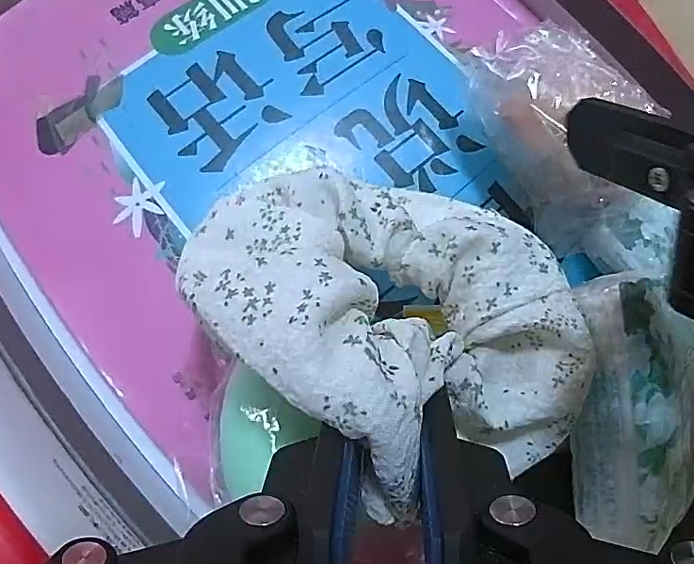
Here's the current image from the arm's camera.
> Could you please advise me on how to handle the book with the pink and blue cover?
Clear away the items resting on top of it first, then lift it with support underneath so the cover doesn't bend.
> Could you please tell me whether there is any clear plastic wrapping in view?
Yes, there is clear plastic wrapping on the right side.
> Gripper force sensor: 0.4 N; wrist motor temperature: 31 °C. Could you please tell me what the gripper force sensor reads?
It reads 0.4 N.
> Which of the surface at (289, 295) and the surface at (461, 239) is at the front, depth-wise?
the surface at (289, 295)
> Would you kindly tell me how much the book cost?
I can't tell its price from the photo.
